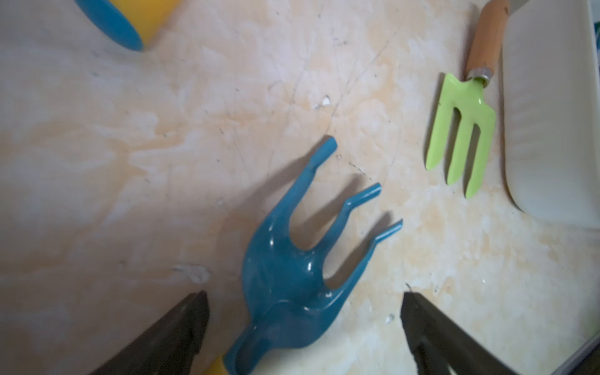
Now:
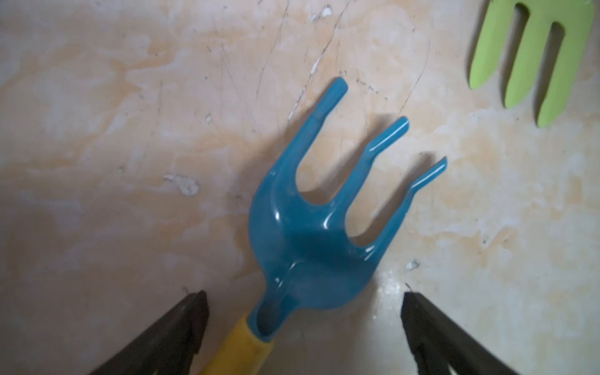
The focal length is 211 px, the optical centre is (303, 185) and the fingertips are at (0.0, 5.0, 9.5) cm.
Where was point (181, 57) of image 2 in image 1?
[192, 138]
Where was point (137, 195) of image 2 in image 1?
[140, 290]
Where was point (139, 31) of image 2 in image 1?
[145, 109]
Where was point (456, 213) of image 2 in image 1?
[417, 270]
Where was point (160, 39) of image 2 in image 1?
[169, 119]
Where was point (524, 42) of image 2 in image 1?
[459, 136]
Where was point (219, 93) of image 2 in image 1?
[231, 176]
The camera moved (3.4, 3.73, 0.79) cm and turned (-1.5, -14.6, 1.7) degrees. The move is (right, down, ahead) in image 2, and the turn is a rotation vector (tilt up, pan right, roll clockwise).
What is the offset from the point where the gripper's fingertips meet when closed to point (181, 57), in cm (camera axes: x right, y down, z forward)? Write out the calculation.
Same point in image 1: (192, 138)
Lens distortion: small
Corrected for the turn = (192, 138) rotated by (1.5, 14.6, -1.7) degrees = (252, 139)
Shift in y = 139 - 57 = 82 px
Pixels from centre = 139 - 185 = -46 px
Depth = (focal length * move down - pixels from centre * move ahead) / shift = (211 * 3.73 - (-46) * 0.79) / 82 = (787.03 - (-36.34)) / 82 = 823.37 / 82 = 10.0 cm
Right of the camera: about -5.8 cm
Down from the camera: about -5.7 cm
Offset = (right, down, depth) - fingertips = (-5.8, -5.7, 10.0) - (0.0, 5.0, 9.5) = (-5.8, -10.7, 0.5) cm
If I closed now, would that point be between the fingertips? no
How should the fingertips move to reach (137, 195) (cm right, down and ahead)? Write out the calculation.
Same point in image 1: (140, 290)
Lens distortion: small
Corrected for the turn = (140, 290) rotated by (1.5, 14.6, -1.7) degrees = (217, 273)
Shift in x = 217 - 137 = 80 px
Pixels from centre = 217 - 303 = -86 px
Depth = (focal length * move right - pixels from centre * move ahead) / shift = (211 * 3.4 - (-86) * 0.79) / 80 = (717.4 - (-67.94)) / 80 = 785.34 / 80 = 9.8 cm
Right of the camera = (x - centre x) * depth / focal length = (137 - 303) * 9.8 / 211 = -7.7 cm
Down from the camera = (y - centre y) * depth / focal length = (195 - 185) * 9.8 / 211 = 0.5 cm
Offset = (right, down, depth) - fingertips = (-7.7, 0.5, 9.8) - (0.0, 5.0, 9.5) = (-7.7, -4.5, 0.3) cm
If I closed now, would that point be between the fingertips? no
